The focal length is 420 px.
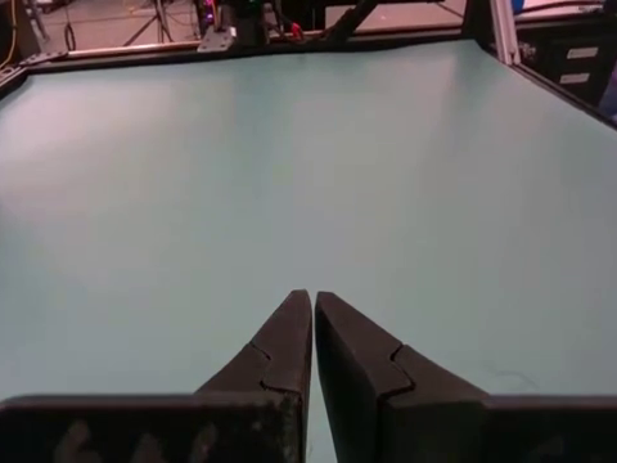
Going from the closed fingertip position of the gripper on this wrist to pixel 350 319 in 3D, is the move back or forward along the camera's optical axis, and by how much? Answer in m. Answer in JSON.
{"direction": "back", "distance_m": 0.022}

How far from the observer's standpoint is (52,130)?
0.442 meters

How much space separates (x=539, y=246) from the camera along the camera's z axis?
270 millimetres

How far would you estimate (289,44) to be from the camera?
65.5 cm

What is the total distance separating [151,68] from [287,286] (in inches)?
20.63

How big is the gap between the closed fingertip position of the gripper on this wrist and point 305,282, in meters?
0.139

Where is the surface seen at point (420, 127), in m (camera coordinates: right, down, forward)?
(0.108, -0.100, 0.413)

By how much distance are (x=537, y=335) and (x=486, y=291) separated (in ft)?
0.112

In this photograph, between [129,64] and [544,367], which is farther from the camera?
[129,64]

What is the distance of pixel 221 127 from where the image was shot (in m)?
0.428

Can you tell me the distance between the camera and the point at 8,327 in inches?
8.74

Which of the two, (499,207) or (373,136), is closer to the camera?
(499,207)

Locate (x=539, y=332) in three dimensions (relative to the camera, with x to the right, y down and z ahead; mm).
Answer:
(116, 51, 218)

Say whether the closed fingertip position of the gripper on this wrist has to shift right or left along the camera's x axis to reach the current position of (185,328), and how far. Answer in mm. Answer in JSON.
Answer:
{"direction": "left", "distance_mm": 68}

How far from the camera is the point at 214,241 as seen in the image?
280 mm

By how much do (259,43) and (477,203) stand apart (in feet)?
1.633

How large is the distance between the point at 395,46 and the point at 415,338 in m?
0.563

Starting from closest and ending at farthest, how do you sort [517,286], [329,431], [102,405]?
1. [102,405]
2. [329,431]
3. [517,286]

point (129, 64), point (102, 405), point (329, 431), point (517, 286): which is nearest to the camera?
point (102, 405)

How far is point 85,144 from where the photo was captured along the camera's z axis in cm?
40.9

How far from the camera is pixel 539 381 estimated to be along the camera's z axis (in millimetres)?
196

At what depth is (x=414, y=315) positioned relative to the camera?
227 mm

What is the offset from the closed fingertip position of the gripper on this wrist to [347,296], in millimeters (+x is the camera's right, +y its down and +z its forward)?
(20, 17, 129)

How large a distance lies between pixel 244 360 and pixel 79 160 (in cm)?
38.8

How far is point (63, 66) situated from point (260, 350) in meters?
0.750

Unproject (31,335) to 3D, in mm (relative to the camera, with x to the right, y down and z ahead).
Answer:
(-154, 58, 218)
